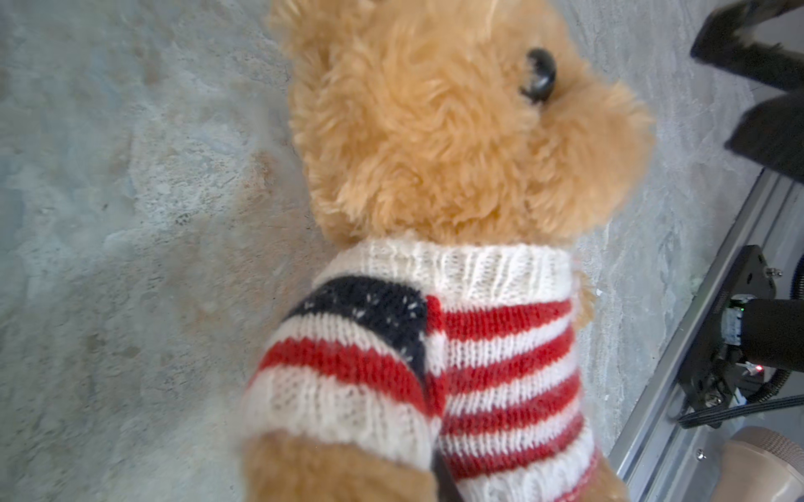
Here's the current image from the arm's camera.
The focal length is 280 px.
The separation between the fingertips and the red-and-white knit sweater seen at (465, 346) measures 4.1 cm.
